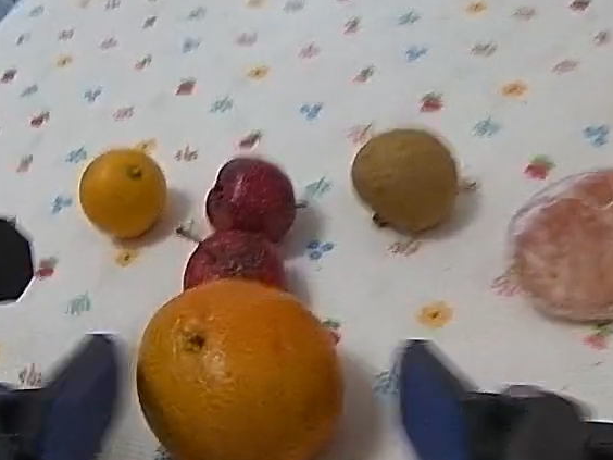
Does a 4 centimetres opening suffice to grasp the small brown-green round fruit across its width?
Yes
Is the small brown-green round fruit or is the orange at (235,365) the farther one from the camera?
The small brown-green round fruit
